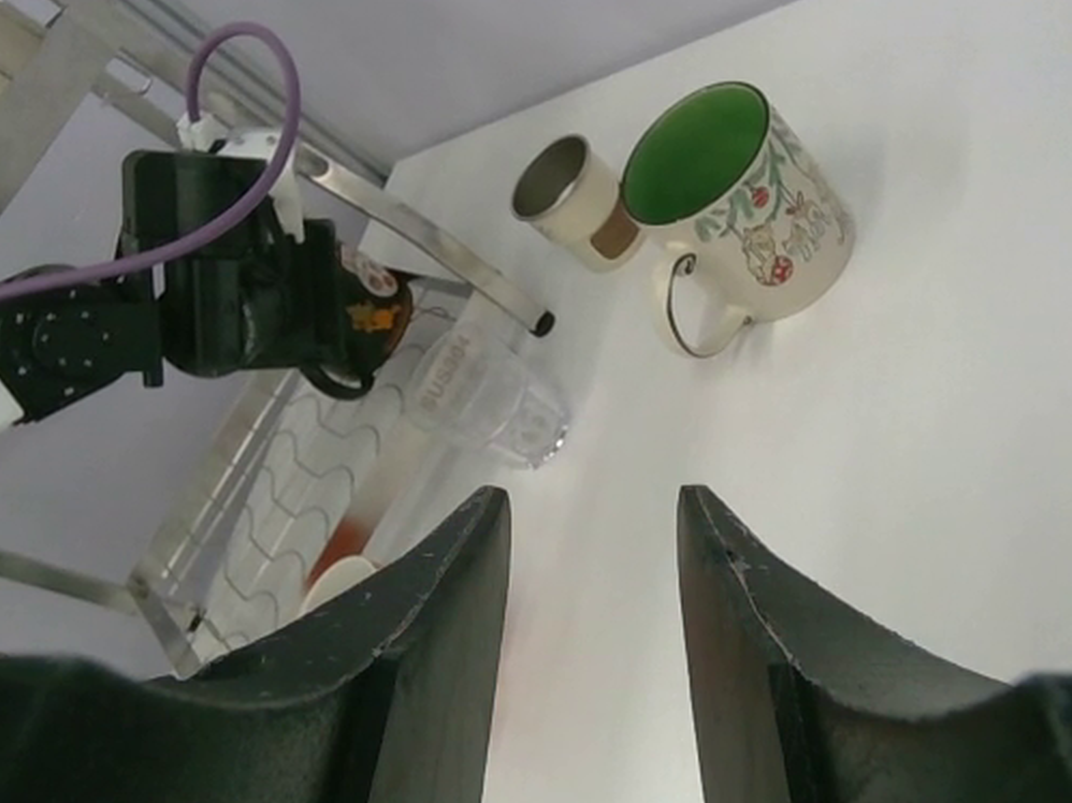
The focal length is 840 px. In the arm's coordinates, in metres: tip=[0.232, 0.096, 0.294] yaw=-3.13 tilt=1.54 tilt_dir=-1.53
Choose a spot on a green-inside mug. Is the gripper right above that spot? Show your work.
Green-inside mug: at (742, 209)
Going straight down, the gripper lands at: (1032, 785)
Error right in the image ≈ -0.044 m
Error up in the image ≈ 0.277 m
Image right, in the arm's axes = (cos(yaw), sin(yaw)) = (cos(-3.13), sin(-3.13)) = (-1.000, -0.012)
Image up, in the arm's axes = (-sin(yaw), cos(yaw)) = (0.012, -1.000)
Move = error right × image right + error up × image up = -0.044 × (-1.000, -0.012) + 0.277 × (0.012, -1.000) = (0.047, -0.276) m
New position = tip + move = (0.232, 0.096) + (0.047, -0.276) = (0.279, -0.180) m
Distance to move = √(0.047² + (-0.276)²) = 0.280 m
Lined up (within 0.02 m)? 0.280 ≥ 0.02, so no
